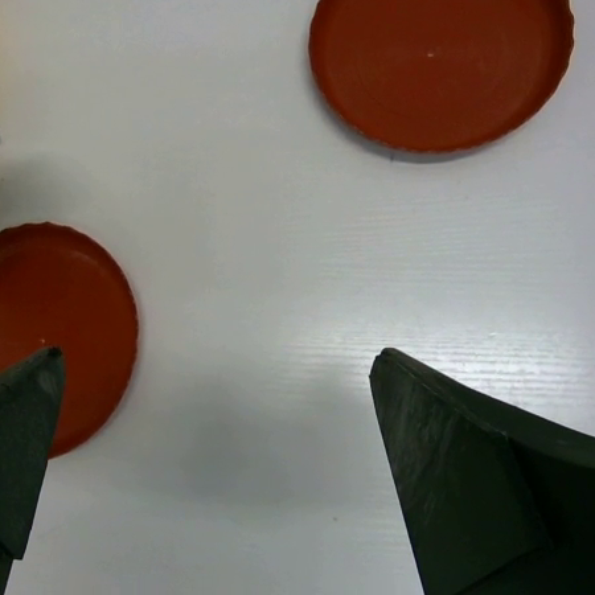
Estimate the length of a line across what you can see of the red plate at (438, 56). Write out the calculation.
True size ≈ 17.3 cm
Edge pixels: (310, 56), (569, 56)
Size in pixels = 569 - 310 = 259 px
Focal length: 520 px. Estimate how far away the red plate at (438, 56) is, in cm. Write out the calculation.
Distance from the camera = focal length · true size / size in pixels = 520 · 17.3 / 259 = 34.7 cm
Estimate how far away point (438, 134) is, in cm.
36.0
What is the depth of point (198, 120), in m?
0.40
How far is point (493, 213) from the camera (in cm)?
34.3
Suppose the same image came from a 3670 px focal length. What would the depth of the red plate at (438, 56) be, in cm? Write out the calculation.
Distance from the camera = focal length · true size / size in pixels = 3670 · 17.3 / 259 = 245.1 cm
